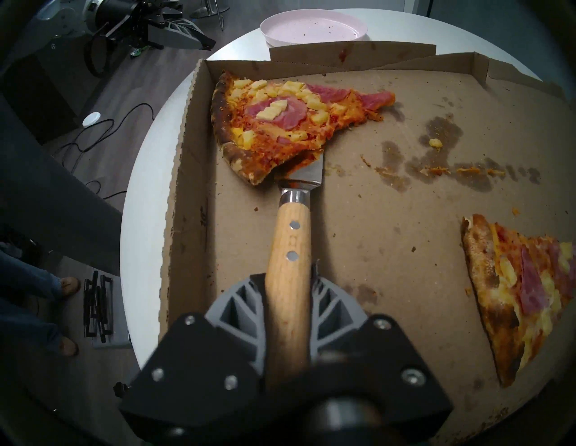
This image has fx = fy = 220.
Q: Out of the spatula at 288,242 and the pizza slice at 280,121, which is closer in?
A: The spatula.
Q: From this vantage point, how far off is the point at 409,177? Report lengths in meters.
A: About 0.194m.
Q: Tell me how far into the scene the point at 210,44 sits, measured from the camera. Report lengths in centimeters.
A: About 25.5cm.
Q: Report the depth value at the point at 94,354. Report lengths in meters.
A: About 0.757m.
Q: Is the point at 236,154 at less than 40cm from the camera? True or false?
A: True.
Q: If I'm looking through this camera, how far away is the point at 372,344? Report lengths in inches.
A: About 2.6in.
